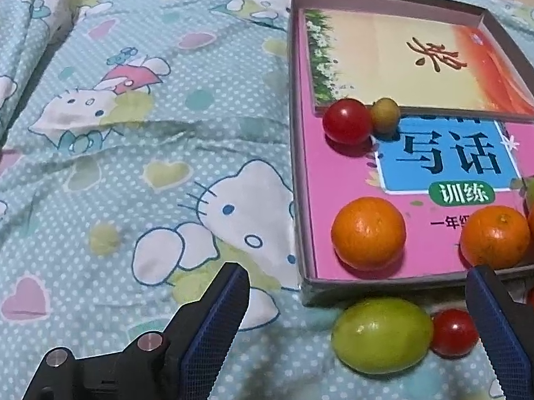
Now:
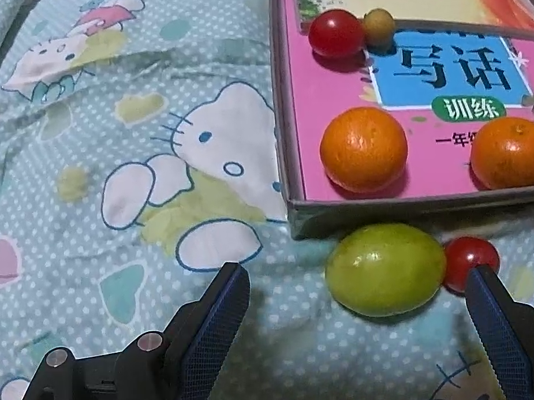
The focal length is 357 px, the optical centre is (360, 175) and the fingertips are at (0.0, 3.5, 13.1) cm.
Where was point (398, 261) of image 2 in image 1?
[393, 330]
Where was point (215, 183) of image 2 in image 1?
[238, 254]
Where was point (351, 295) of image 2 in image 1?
[352, 356]
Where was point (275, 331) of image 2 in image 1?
[289, 383]
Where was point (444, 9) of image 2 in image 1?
[445, 95]
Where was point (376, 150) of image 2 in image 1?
[380, 238]
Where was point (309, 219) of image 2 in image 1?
[321, 292]
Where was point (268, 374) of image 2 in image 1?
out of view
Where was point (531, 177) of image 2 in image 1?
[511, 260]
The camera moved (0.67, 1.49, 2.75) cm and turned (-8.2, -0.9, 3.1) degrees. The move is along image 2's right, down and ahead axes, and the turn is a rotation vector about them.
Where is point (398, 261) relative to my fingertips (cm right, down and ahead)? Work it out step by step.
In image 1: (393, 330)
Lens distortion: too large to triangulate
Depth by eye ≈ 13.2 cm
Right of the camera = (x - centre x) · depth / focal length = (398 - 360) · 13.2 / 357 = 1.4 cm
Down from the camera = (y - centre y) · depth / focal length = (261 - 175) · 13.2 / 357 = 3.2 cm
From the fingertips = (right, down, depth) - fingertips = (1.4, 3.2, 13.2) - (0.0, 3.5, 13.1) = (1.4, -0.3, 0.1) cm
Between the fingers? yes
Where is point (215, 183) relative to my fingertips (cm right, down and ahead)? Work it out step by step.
In image 1: (238, 254)
Lens distortion: small
Corrected for the turn = (238, 254) rotated by (8.2, 0.9, -3.1) degrees = (250, 208)
Parallax in x = 250 - 215 = 35 px
Pixels from centre = 250 - 360 = -110 px
Depth = (focal length · move right - pixels from centre · move ahead) / parallax = (357 · 0.67 - (-110) · 2.75) / 35 = (239.19 - (-302.5)) / 35 = 541.69 / 35 = 15.5 cm
Right of the camera ≈ -6.7 cm
Down from the camera ≈ 0.4 cm
From the fingertips = (right, down, depth) - fingertips = (-6.7, 0.4, 15.5) - (0.0, 3.5, 13.1) = (-6.7, -3.1, 2.4) cm
Between the fingers? no
